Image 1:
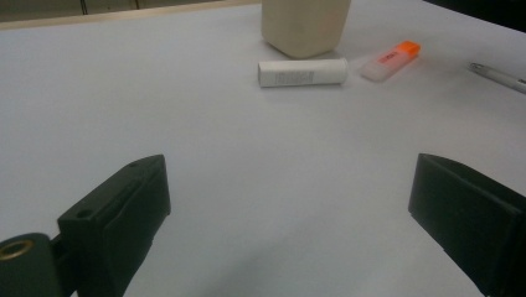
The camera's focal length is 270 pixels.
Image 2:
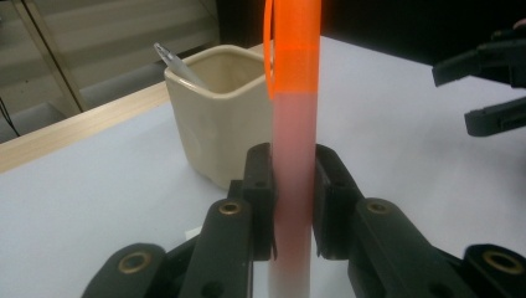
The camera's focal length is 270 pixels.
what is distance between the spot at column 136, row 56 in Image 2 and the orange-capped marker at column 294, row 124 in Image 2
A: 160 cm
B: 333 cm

A

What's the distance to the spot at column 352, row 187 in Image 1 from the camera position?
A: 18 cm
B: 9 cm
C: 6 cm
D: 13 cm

A

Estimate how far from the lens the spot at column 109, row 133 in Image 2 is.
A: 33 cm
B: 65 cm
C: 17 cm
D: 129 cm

A

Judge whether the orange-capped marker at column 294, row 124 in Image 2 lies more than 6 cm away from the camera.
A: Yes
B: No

A

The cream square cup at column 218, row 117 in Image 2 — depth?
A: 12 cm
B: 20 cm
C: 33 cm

B

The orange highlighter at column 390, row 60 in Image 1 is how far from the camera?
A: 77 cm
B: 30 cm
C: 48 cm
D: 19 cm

B

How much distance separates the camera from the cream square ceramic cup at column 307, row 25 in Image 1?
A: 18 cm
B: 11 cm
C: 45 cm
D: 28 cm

D

